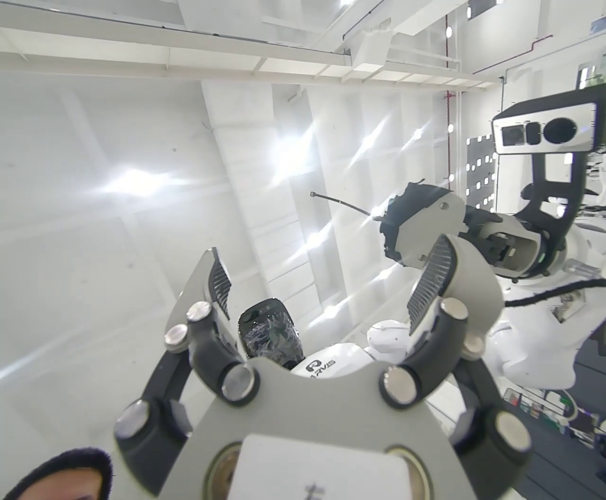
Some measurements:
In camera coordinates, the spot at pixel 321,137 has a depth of 3.25 metres.
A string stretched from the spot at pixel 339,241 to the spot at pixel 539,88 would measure 5.32 metres.
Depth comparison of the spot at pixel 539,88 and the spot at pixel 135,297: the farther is the spot at pixel 539,88.
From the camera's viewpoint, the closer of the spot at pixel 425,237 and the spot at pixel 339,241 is the spot at pixel 425,237.
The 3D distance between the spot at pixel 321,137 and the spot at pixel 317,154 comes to 0.27 metres.
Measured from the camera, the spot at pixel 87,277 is 2.03 metres away.
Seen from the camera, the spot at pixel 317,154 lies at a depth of 3.25 metres.
